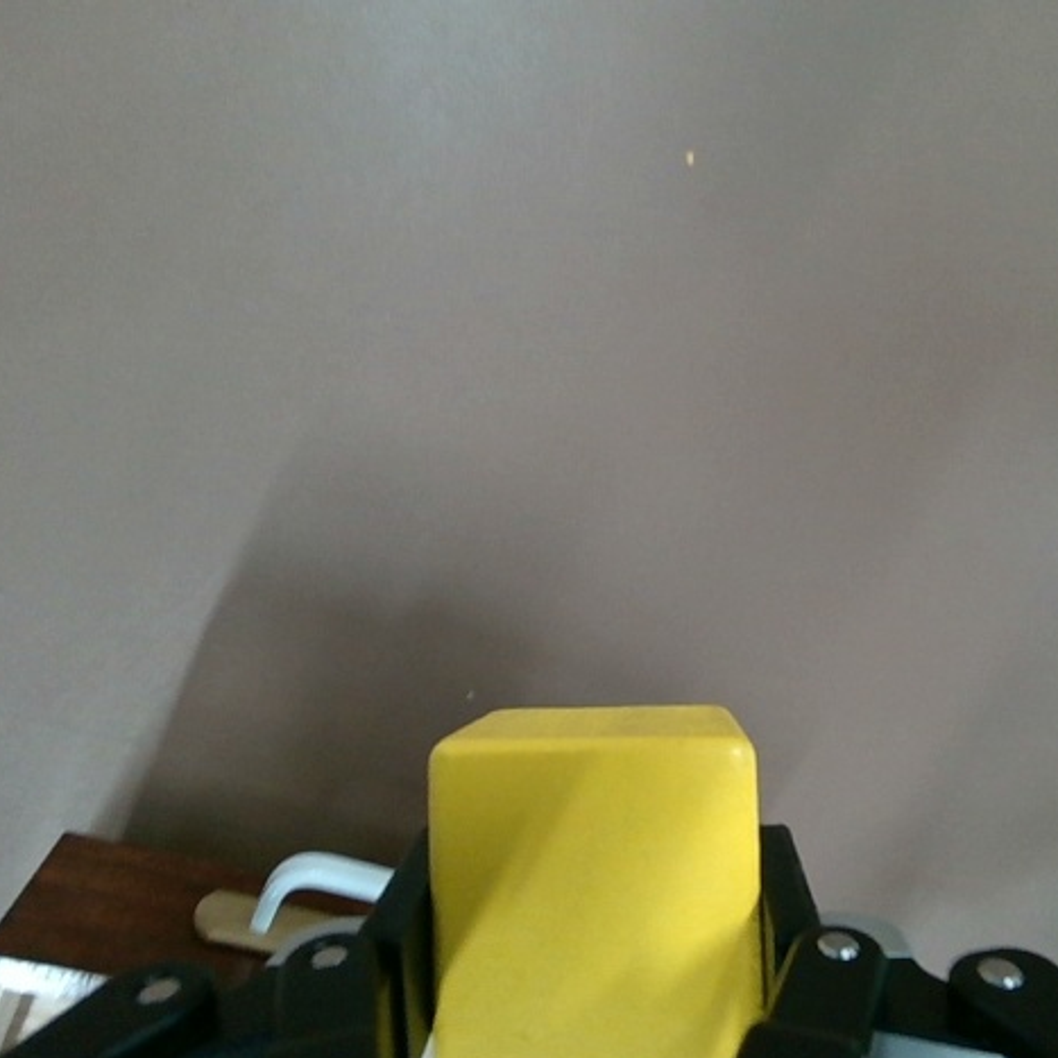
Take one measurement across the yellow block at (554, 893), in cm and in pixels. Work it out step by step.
Actual span ≈ 4.8 cm
Edge pixels: (434, 897), (760, 888)
Span in pixels = √((760 − 434)² + (897 − 888)²) = 326 px
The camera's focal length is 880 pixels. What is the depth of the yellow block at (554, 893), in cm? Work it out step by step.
Depth = focal length × actual span ÷ span in pixels = 880 × 4.8 ÷ 326 = 13.0 cm
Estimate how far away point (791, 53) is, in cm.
44.4
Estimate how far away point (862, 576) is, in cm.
54.0
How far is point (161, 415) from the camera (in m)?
0.42
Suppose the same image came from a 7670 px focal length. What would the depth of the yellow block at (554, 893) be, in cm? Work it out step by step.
Depth = focal length × actual span ÷ span in pixels = 7670 × 4.8 ÷ 326 = 112.9 cm
